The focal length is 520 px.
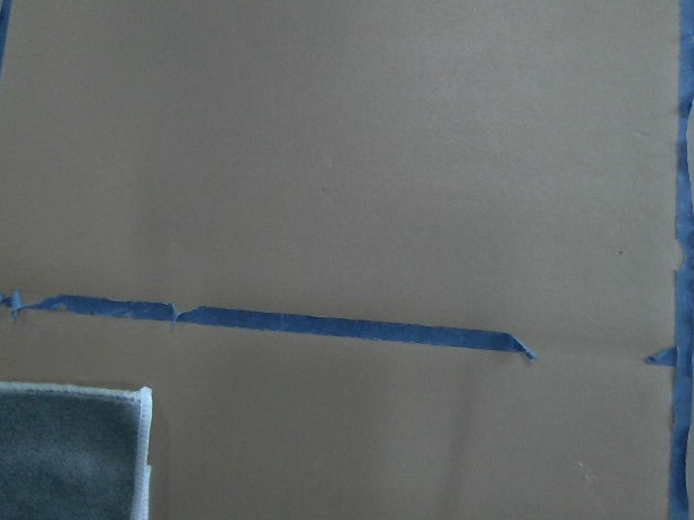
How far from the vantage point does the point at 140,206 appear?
299 millimetres

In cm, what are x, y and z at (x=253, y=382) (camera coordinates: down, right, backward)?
(6.7, -5.1, -28.5)

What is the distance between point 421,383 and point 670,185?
17.4cm

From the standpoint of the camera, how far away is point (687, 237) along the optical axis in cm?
28.3

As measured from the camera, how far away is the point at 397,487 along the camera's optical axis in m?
0.28

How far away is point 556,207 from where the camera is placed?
0.943 ft

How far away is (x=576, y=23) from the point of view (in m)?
0.30

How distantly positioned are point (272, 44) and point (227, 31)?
29 mm

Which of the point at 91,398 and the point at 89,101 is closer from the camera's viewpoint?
the point at 91,398

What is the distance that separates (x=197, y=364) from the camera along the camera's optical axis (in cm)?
28.8

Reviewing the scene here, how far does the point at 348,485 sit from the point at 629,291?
0.18m

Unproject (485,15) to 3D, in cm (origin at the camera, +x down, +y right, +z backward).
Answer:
(-14.1, 8.0, -30.1)

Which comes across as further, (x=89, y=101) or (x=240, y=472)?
(x=89, y=101)

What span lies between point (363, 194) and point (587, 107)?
0.441ft

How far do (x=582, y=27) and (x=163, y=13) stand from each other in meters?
0.24

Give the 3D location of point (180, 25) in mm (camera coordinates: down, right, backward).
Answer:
(-139, -98, -309)

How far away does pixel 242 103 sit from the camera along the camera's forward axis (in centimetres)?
30.2

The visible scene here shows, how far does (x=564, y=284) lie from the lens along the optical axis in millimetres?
283

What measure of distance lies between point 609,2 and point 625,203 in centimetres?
11.7

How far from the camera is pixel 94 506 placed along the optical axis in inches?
10.96
